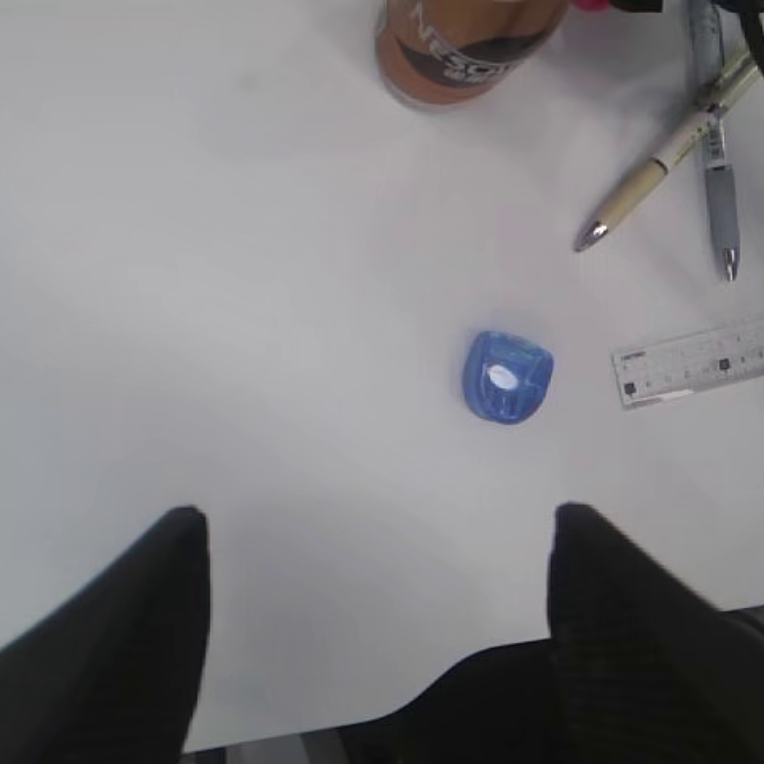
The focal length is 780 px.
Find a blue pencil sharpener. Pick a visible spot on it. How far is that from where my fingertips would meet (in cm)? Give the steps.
Where the fingertips would meet: pixel (382, 562), depth ~ 12.0 cm
Blue pencil sharpener: pixel (505, 381), depth ~ 35.1 cm
Ahead = object depth - fingertip depth = 35.1 - 12.0 = 23.1 cm
Right of the fingertips ~ 6.0 cm
Down from the fingertips ~ -2.0 cm
Straight-line distance = sqrt(ahead**2 + right**2 + down**2) = sqrt(23.1**2 + 6.0**2 + (-2.0)**2) = 24.0 cm
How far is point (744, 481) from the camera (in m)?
0.403
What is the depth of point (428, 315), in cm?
36.3
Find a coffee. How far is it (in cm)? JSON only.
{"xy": [446, 51], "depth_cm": 29.5}
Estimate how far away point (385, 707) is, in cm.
36.1
